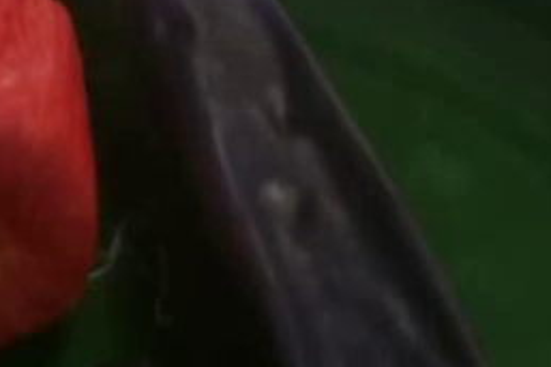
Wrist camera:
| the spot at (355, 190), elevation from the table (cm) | 4 |
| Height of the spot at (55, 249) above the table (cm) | 3 |
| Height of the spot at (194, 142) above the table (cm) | 4 |
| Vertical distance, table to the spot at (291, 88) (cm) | 4 |
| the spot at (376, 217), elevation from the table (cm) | 4 |
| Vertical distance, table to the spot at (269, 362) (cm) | 4 |
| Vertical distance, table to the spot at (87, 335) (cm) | 0 |
